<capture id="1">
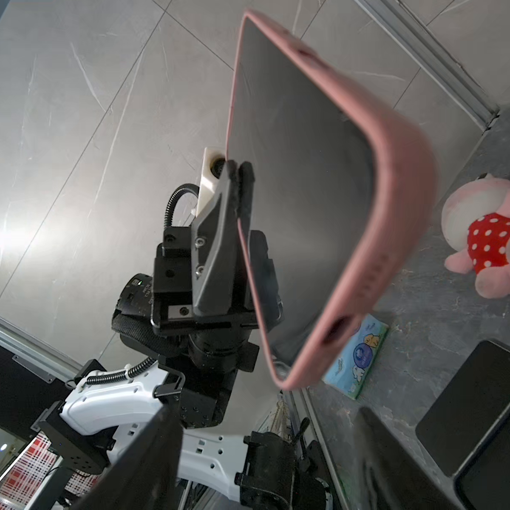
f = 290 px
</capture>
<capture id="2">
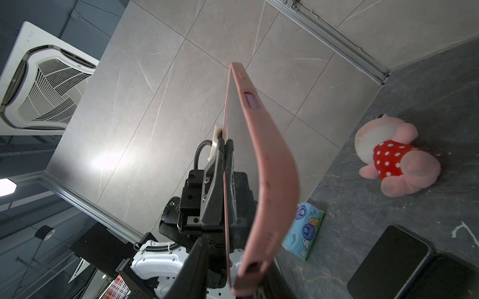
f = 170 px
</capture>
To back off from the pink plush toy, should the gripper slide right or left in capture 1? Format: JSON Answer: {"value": "left"}
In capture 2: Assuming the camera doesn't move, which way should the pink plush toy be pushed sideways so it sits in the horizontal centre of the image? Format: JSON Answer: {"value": "left"}
